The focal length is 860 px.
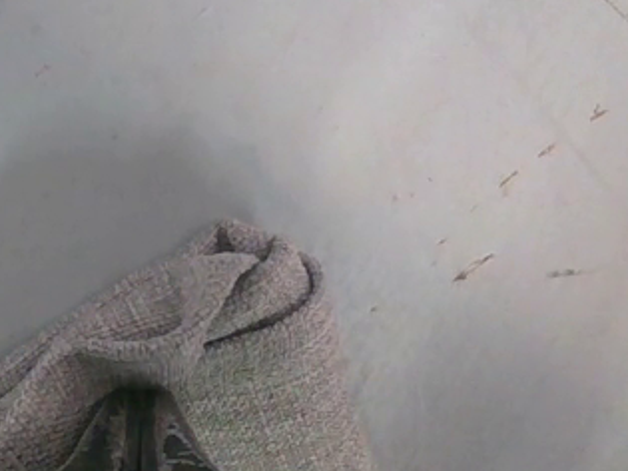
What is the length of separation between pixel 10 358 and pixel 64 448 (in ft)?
0.058

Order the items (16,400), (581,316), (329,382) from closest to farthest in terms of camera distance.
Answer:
(16,400)
(329,382)
(581,316)

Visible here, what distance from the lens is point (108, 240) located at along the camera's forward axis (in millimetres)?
142

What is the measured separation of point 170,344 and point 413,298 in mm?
63

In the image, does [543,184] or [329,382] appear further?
[543,184]

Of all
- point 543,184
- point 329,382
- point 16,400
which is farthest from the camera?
point 543,184

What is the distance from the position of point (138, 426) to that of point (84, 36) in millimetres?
59

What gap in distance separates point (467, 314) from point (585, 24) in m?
0.065

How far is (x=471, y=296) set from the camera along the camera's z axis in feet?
0.656

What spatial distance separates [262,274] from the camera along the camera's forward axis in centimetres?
15.5

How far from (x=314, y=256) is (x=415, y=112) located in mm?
33

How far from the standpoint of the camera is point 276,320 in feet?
0.520

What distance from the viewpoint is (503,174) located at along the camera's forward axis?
0.193 metres

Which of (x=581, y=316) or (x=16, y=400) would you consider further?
(x=581, y=316)

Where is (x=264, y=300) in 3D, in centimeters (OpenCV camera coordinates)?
(-0.9, 1.2, 15.5)

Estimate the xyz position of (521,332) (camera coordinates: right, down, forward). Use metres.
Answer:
(0.048, 0.023, 0.214)

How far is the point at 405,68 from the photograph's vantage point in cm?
16.8

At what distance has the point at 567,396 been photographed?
23.4 cm

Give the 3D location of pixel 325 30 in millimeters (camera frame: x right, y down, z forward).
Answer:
(1, -35, 155)

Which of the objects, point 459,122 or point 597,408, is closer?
point 459,122

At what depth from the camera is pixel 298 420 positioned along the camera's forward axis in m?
0.168

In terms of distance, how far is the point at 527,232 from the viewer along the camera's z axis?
204 mm

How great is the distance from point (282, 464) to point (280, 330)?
0.099 feet
